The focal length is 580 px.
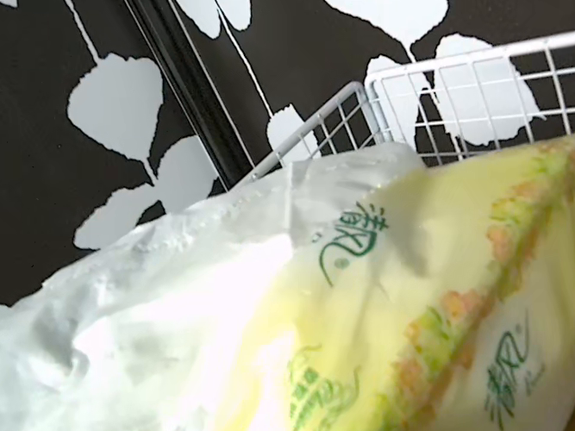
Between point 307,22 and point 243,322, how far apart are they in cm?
37.3

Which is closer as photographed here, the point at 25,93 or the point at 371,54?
the point at 371,54

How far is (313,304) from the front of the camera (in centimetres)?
11.6

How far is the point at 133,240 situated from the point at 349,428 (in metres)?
0.104

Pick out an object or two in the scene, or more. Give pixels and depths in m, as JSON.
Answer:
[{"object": "yellow tissue pack", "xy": [464, 299], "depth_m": 0.114}]

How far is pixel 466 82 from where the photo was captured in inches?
14.69

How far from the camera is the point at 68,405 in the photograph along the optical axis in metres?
0.137

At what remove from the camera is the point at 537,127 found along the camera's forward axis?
35.4 centimetres

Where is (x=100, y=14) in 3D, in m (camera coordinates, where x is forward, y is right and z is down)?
(0.587, -0.188, -0.190)

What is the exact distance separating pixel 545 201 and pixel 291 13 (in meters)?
0.369

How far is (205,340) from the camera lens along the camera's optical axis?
0.131 metres

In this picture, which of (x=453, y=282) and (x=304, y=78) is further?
(x=304, y=78)

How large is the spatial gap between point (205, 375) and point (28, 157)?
504mm

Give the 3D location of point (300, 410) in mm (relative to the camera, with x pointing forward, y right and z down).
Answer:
(101, 3, 31)

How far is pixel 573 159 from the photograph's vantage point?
145 millimetres

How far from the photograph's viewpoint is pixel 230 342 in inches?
4.89

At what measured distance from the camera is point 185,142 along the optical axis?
2.142 ft

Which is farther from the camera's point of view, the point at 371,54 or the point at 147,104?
the point at 147,104
